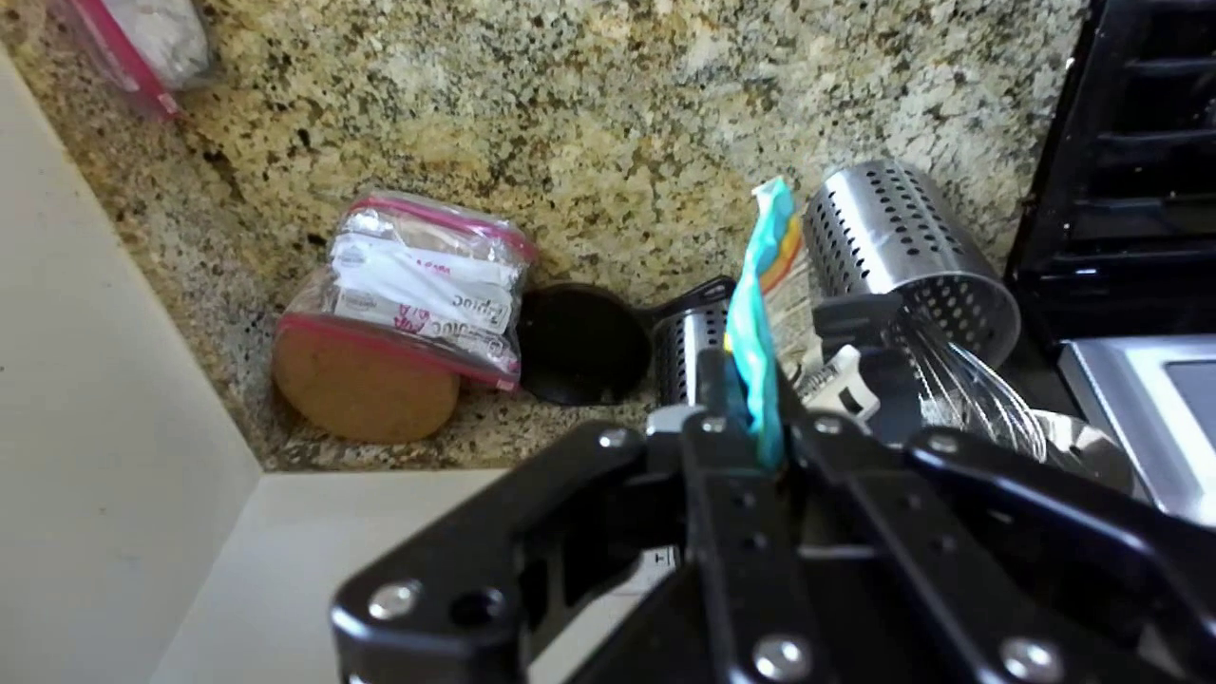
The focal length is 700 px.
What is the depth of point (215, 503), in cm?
67.2
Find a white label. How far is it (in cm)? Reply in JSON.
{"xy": [449, 288], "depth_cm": 61.5}
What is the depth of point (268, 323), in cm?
73.0
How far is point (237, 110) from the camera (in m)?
0.599
